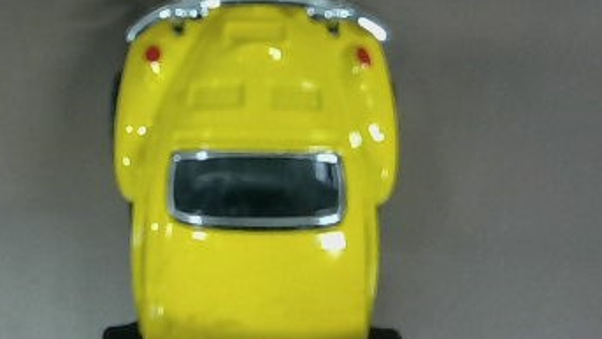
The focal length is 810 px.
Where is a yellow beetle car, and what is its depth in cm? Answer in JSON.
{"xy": [250, 267], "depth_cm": 12.7}
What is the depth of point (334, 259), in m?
0.127
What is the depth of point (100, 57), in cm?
14.5
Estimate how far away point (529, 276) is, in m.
0.160
